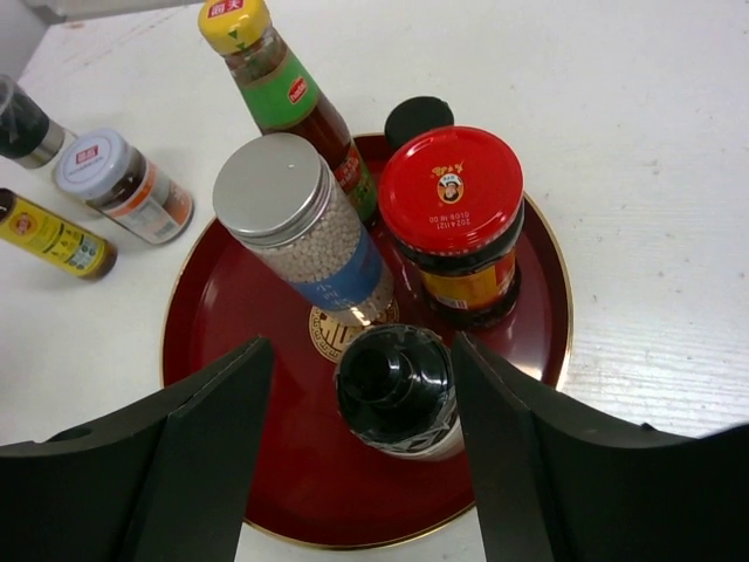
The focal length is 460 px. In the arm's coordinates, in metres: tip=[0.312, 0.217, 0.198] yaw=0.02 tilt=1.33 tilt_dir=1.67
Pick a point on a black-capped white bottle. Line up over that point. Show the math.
Black-capped white bottle: at (398, 379)
Spot straight below the gripper: (386, 367)
Error right in the picture ~ 0.004 m
Error up in the picture ~ -0.003 m
Picture right, in the arm's axes = (cos(yaw), sin(yaw)) = (cos(0.02), sin(0.02)) = (1.000, 0.020)
Picture up, in the arm's axes = (-sin(yaw), cos(yaw)) = (-0.020, 1.000)
Move = error right * picture right + error up * picture up = 0.004 * (1.000, 0.020) + (-0.003) * (-0.020, 1.000) = (0.004, -0.003) m
Target = tip + move = (0.312, 0.217) + (0.004, -0.003) = (0.316, 0.214) m
Length of the move = sqrt(0.004**2 + (-0.003)**2) = 0.005 m
Lined up to begin with (within 0.02 m)? 0.005 < 0.02, so yes
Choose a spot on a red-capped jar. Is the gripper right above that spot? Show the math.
Red-capped jar: at (457, 205)
Spot straight below the gripper: (386, 367)
Error right in the picture ~ 0.032 m
Error up in the picture ~ 0.072 m
Picture right, in the arm's axes = (cos(yaw), sin(yaw)) = (cos(0.02), sin(0.02)) = (1.000, 0.020)
Picture up, in the arm's axes = (-sin(yaw), cos(yaw)) = (-0.020, 1.000)
Move = error right * picture right + error up * picture up = 0.032 * (1.000, 0.020) + 0.072 * (-0.020, 1.000) = (0.031, 0.073) m
Target = tip + move = (0.312, 0.217) + (0.031, 0.073) = (0.343, 0.290) m
Length of the move = sqrt(0.031**2 + 0.073**2) = 0.079 m
Lined up (within 0.02 m)? 0.079 >= 0.02, so no
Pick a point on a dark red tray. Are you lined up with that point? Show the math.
Dark red tray: at (295, 470)
Spot straight below the gripper: (386, 367)
Error right in the picture ~ -0.106 m
Error up in the picture ~ -0.025 m
Picture right, in the arm's axes = (cos(yaw), sin(yaw)) = (cos(0.02), sin(0.02)) = (1.000, 0.020)
Picture up, in the arm's axes = (-sin(yaw), cos(yaw)) = (-0.020, 1.000)
Move = error right * picture right + error up * picture up = -0.106 * (1.000, 0.020) + (-0.025) * (-0.020, 1.000) = (-0.105, -0.027) m
Target = tip + move = (0.312, 0.217) + (-0.105, -0.027) = (0.207, 0.190) m
Length of the move = sqrt((-0.105)**2 + (-0.027)**2) = 0.108 m
Lined up (within 0.02 m)? 0.108 >= 0.02, so no
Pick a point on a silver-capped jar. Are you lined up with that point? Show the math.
Silver-capped jar: at (299, 228)
Spot straight below the gripper: (386, 367)
Error right in the picture ~ -0.041 m
Error up in the picture ~ 0.070 m
Picture right, in the arm's axes = (cos(yaw), sin(yaw)) = (cos(0.02), sin(0.02)) = (1.000, 0.020)
Picture up, in the arm's axes = (-sin(yaw), cos(yaw)) = (-0.020, 1.000)
Move = error right * picture right + error up * picture up = -0.041 * (1.000, 0.020) + 0.070 * (-0.020, 1.000) = (-0.042, 0.069) m
Target = tip + move = (0.312, 0.217) + (-0.042, 0.069) = (0.270, 0.286) m
Length of the move = sqrt((-0.042)**2 + 0.069**2) = 0.081 m
Lined up (within 0.02 m)? 0.081 >= 0.02, so no
